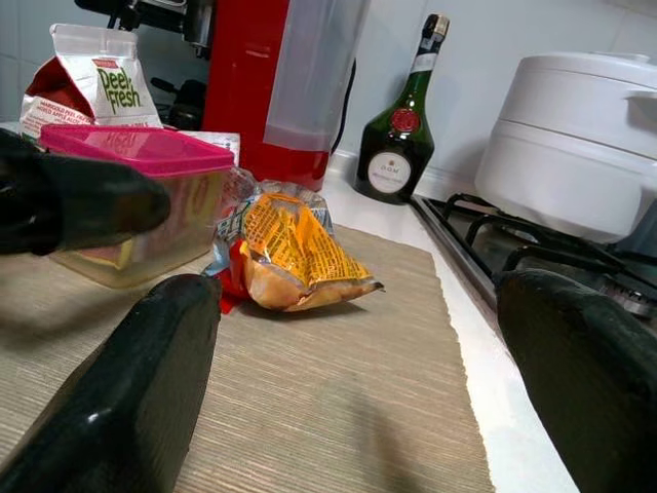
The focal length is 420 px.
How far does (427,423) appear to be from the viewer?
16.8 centimetres

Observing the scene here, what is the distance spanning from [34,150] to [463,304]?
27.0cm

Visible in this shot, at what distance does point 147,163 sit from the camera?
181mm

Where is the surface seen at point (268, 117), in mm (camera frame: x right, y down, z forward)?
(-62, -133, 426)

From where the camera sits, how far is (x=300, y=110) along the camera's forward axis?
43.2 centimetres

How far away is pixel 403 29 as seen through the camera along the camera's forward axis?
58.4 centimetres

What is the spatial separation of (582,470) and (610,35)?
72.5cm

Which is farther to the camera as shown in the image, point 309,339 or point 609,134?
point 609,134

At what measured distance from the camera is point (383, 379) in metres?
0.189

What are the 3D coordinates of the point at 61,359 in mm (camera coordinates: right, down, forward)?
(-95, 40, 147)

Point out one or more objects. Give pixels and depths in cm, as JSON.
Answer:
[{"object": "crinkly orange snack bag", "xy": [282, 253], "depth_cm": 20.3}]

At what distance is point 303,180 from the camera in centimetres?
47.1

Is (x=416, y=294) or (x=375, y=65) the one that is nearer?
(x=416, y=294)

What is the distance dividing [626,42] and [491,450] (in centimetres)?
68.4

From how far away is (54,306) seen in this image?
6.83 inches

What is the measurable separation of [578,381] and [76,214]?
12.6 centimetres

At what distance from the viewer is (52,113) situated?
23.0 centimetres

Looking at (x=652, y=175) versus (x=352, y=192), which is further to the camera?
(x=352, y=192)
